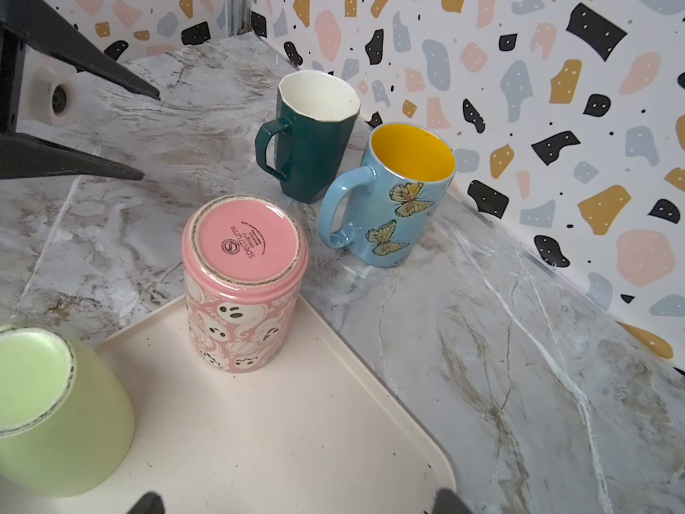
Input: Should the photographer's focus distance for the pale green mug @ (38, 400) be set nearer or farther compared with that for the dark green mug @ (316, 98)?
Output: Nearer.
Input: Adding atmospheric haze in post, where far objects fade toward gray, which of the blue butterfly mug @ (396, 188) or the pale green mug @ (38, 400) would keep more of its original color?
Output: The pale green mug.
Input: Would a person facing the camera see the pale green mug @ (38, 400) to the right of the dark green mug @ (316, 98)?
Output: Yes.
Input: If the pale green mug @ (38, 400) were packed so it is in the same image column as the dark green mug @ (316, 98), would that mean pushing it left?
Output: No.
